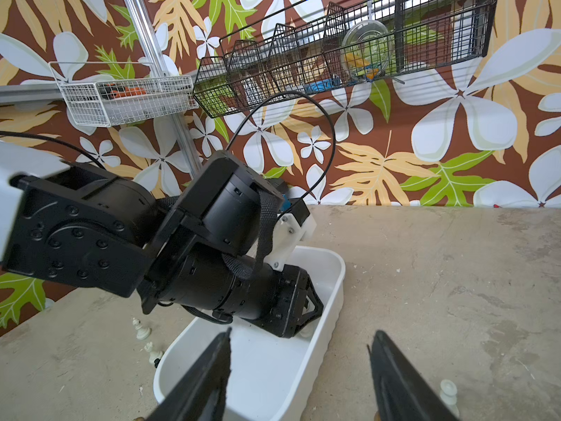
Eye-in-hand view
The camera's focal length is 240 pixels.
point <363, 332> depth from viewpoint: 12.0 in
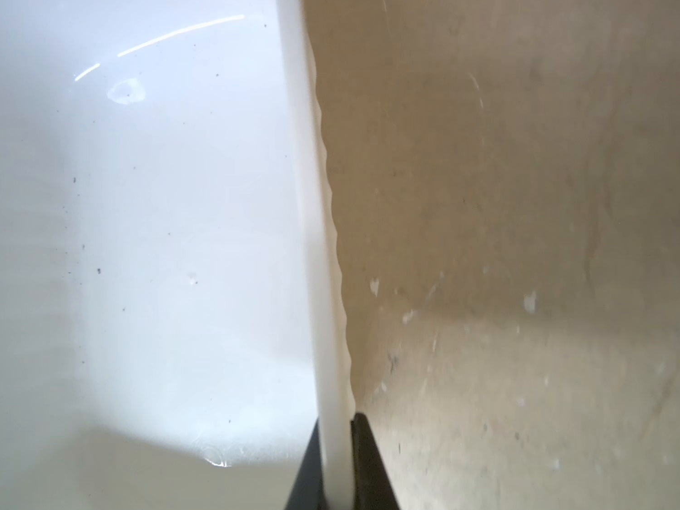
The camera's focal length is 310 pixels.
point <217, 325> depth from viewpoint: 5.5 in
